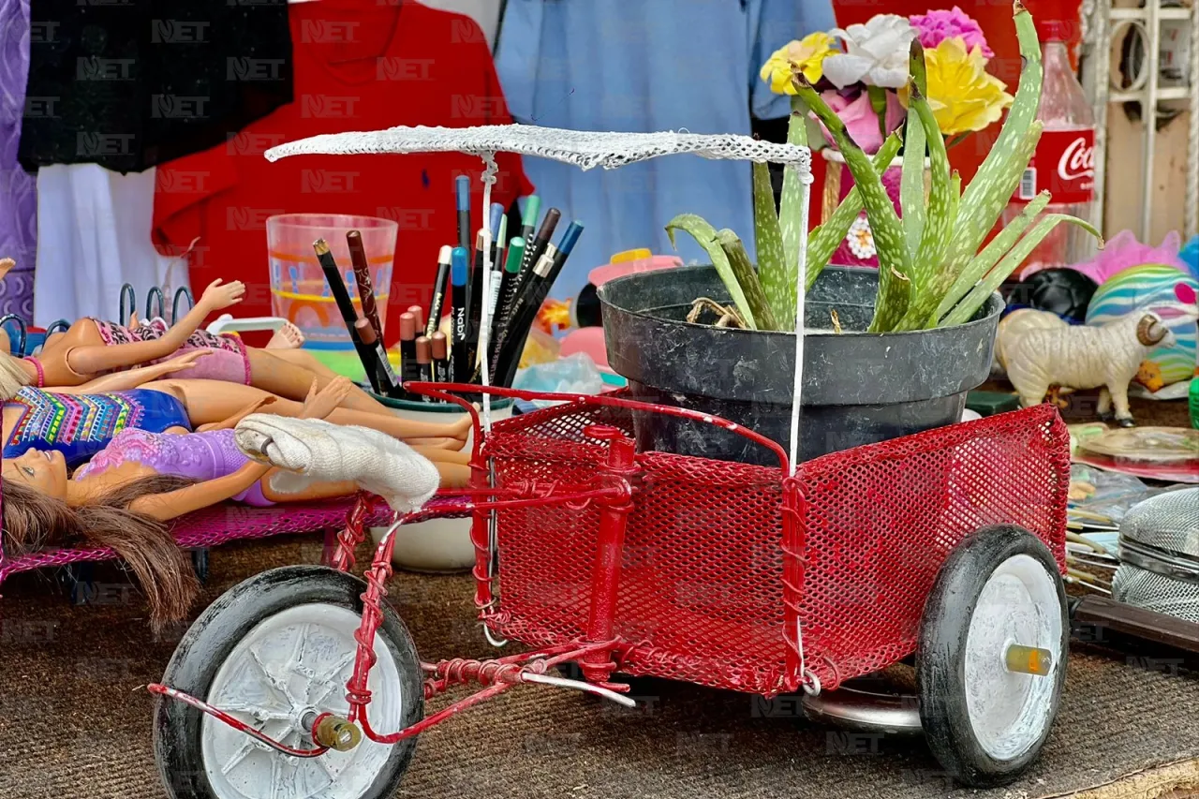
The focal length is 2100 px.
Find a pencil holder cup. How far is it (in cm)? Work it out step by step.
Location: (436, 533)
Edges: (431, 571), (442, 403)
Apparent size = √((442 - 431)² + (571 - 403)²) = 168 px
Actual size ≈ 10.6 cm
Depth = focal length × actual size / apparent size = 2100 × 10.6 / 168 = 132.5 cm
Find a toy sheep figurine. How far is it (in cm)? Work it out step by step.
Location: (1086, 360)
Edges: (1007, 372), (1173, 343)
Apparent size = √((1173 - 1007)² + (372 - 343)²) = 169 px
Actual size ≈ 13.1 cm
Depth = focal length × actual size / apparent size = 2100 × 13.1 / 169 = 162.8 cm
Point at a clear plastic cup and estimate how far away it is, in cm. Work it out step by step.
Location: (309, 278)
Edges: (308, 348), (338, 214)
Apparent size = √((338 - 308)² + (348 - 214)²) = 137 px
Actual size ≈ 9.6 cm
Depth = focal length × actual size / apparent size = 2100 × 9.6 / 137 = 147.2 cm
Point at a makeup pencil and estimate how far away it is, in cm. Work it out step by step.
Location: (532, 303)
Edges: (496, 383), (572, 222)
Apparent size = √((572 - 496)² + (383 - 222)²) = 178 px
Actual size ≈ 10.9 cm
Depth = focal length × actual size / apparent size = 2100 × 10.9 / 178 = 128.6 cm
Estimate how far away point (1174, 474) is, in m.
1.473
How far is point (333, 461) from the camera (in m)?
0.997
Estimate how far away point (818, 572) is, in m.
1.037
